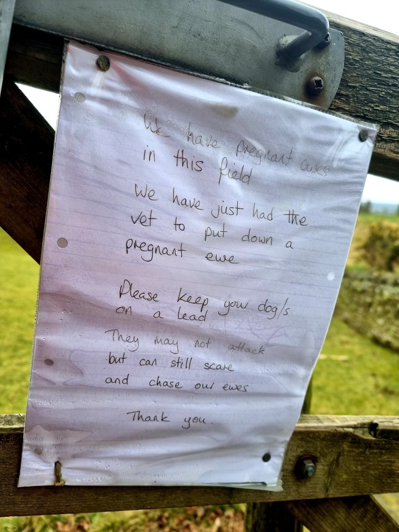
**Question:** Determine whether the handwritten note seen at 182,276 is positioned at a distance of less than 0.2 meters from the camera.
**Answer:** No.

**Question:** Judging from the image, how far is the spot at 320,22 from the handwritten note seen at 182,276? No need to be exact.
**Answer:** 0.19 meters.

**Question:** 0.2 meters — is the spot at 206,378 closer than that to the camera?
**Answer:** No.

